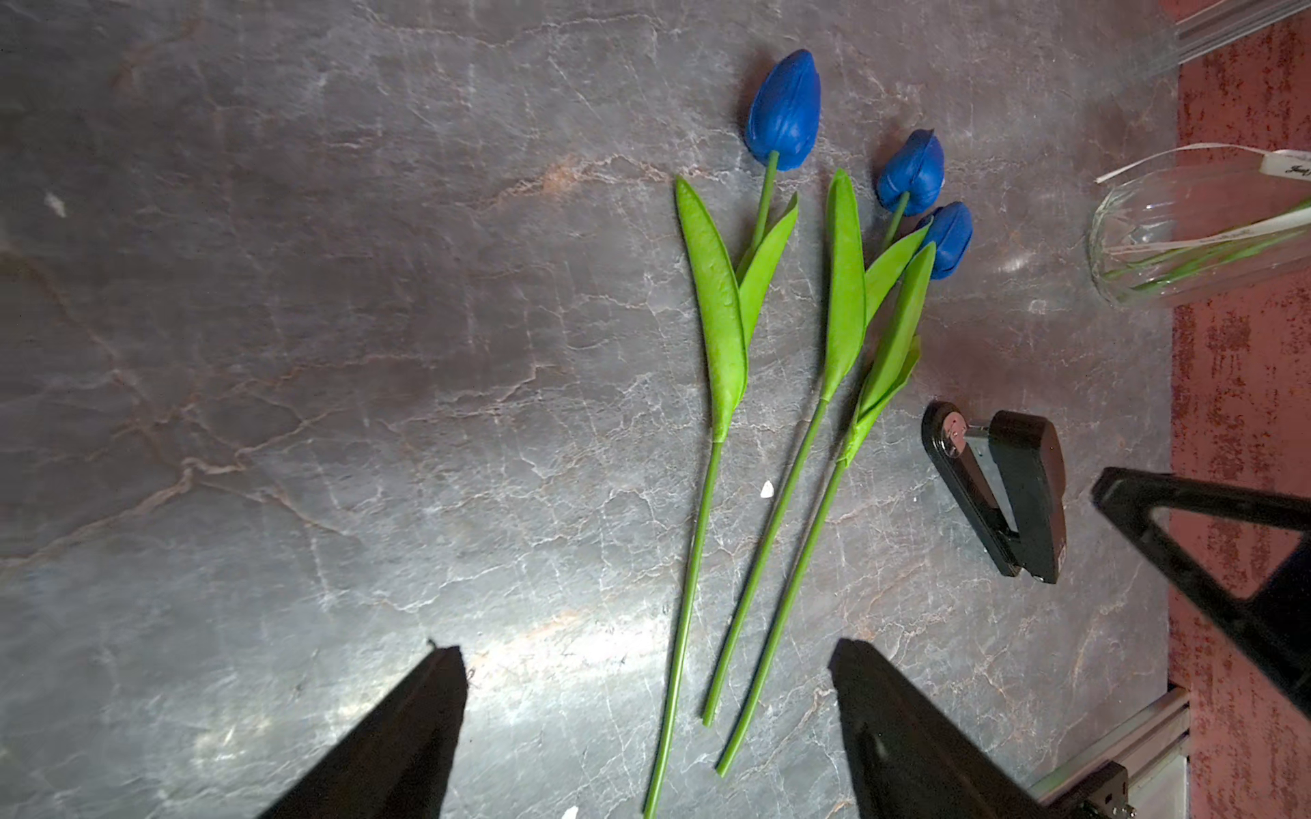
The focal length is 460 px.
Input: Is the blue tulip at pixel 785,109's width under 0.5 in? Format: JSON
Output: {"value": false}
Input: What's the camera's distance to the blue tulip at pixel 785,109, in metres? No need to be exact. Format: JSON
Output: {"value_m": 0.21}
